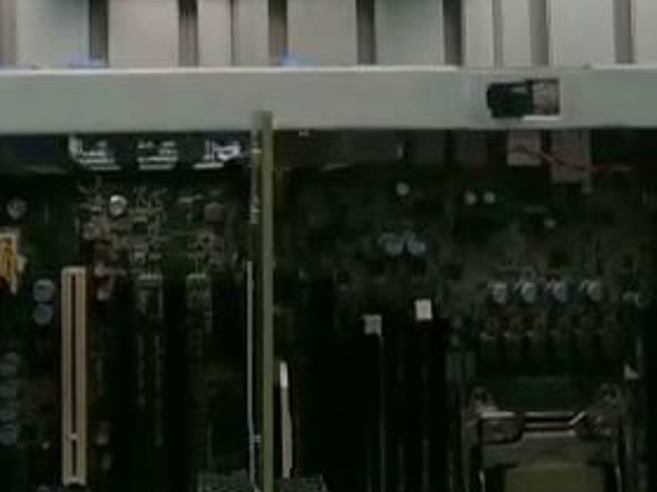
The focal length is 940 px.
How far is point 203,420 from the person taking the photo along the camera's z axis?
390mm

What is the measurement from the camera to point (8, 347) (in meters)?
0.371

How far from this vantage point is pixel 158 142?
0.267m

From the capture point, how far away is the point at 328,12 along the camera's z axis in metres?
0.413

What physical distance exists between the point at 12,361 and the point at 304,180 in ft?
0.463

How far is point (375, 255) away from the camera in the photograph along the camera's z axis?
402 mm

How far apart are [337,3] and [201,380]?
0.175 m

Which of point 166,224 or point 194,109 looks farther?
point 166,224

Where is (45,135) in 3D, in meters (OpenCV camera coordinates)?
(-0.072, -0.028, 0.231)

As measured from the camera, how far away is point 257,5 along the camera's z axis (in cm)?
40.7

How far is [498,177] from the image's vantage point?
40.6 cm

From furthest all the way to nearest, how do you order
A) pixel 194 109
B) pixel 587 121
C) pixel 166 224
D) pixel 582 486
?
pixel 582 486, pixel 166 224, pixel 587 121, pixel 194 109

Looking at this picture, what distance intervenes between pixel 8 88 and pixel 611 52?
0.301 meters

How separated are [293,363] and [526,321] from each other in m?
0.101

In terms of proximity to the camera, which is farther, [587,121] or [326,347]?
[326,347]

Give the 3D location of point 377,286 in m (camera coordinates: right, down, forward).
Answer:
(0.020, 0.016, 0.400)

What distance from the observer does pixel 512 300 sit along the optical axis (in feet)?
1.354

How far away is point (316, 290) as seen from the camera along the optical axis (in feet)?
1.292

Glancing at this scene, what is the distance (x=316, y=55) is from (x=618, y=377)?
0.189 metres

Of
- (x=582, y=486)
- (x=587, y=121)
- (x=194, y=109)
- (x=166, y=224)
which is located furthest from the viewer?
(x=582, y=486)

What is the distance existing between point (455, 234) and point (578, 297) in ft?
0.195

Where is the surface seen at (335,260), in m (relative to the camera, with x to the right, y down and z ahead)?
(0.002, 0.006, 0.399)
